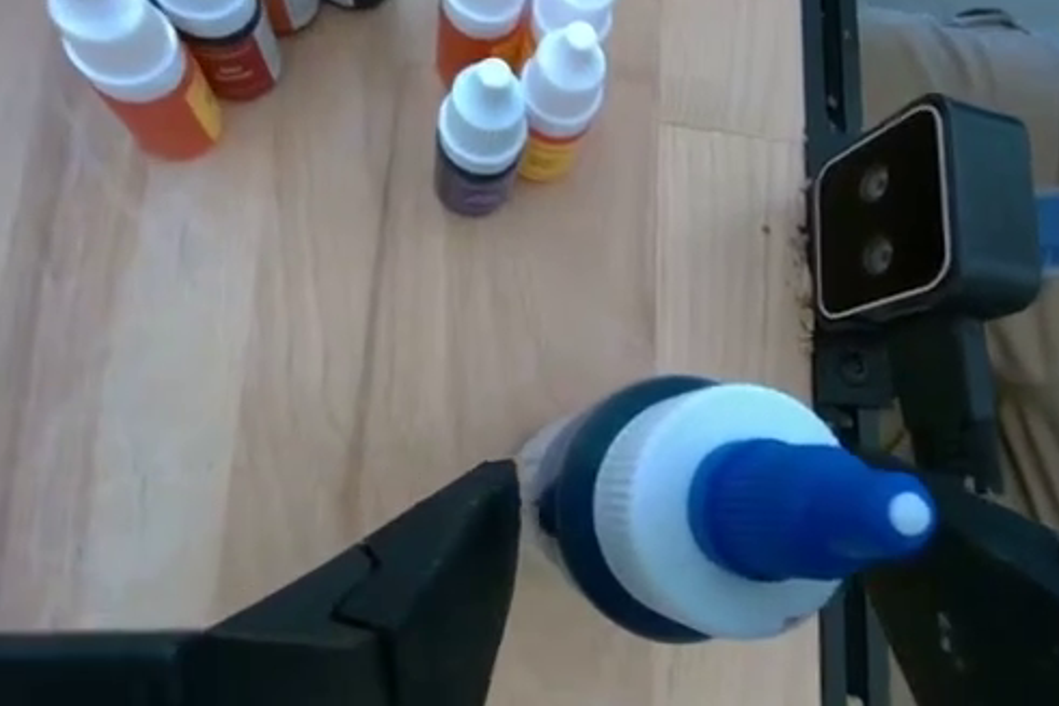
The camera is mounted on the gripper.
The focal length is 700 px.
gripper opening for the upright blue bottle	4 cm.
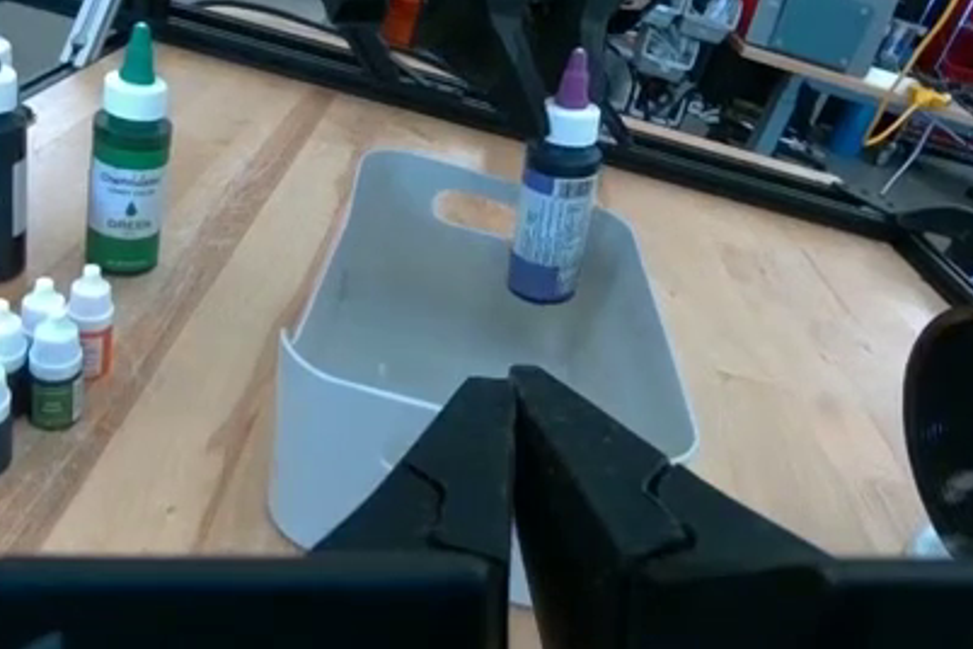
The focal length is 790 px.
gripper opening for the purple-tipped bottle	3 cm.
